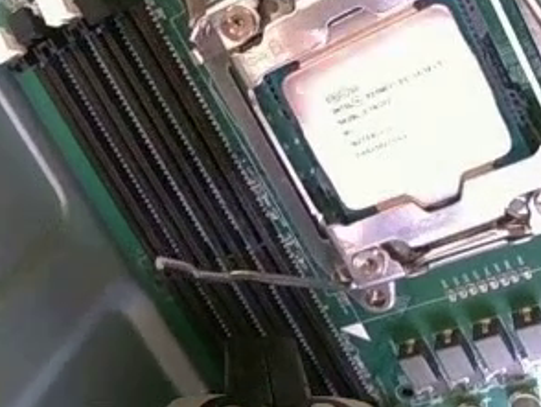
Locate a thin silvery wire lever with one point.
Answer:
(247, 277)

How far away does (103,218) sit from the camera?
208mm

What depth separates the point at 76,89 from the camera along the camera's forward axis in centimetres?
19.0

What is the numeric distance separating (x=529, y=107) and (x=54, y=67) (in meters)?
0.116

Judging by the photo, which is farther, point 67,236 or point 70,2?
point 67,236

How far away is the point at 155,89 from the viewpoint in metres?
0.187

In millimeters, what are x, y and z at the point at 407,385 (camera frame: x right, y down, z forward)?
(38, 51, 210)

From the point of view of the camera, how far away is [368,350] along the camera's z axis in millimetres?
208

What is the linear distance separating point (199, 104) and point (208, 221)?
0.107 ft

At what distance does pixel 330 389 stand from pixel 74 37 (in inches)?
4.80

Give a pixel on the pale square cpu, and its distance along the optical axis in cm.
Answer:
[394, 131], 17.0 cm

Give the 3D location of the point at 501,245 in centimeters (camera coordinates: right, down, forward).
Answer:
(5.5, 1.0, 18.2)

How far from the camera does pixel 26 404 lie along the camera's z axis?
0.167 m

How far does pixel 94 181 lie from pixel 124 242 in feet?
0.067

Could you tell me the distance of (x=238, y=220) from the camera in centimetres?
19.6

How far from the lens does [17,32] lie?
16.8cm

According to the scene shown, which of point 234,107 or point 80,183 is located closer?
point 234,107

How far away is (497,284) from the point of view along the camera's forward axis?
0.622ft

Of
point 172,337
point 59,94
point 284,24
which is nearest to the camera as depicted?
point 284,24
